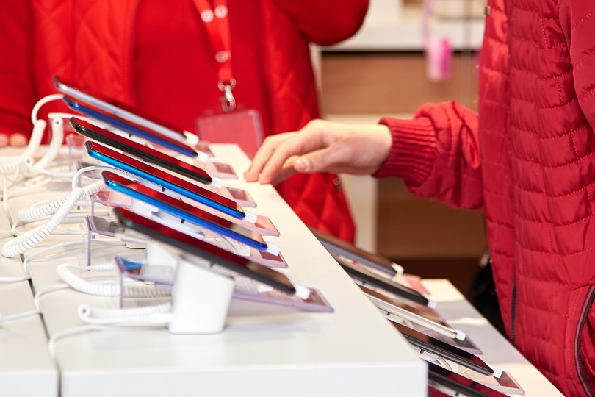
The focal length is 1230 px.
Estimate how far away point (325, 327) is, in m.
0.95
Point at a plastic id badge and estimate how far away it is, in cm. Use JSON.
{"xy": [233, 129], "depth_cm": 171.1}
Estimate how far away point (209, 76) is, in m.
1.79
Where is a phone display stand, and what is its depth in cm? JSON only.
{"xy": [242, 284], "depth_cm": 97.4}
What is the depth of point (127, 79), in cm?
176.7
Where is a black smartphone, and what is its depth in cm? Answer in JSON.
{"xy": [205, 250], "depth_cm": 92.7}
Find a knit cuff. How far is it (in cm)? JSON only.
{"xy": [410, 150], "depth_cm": 148.5}
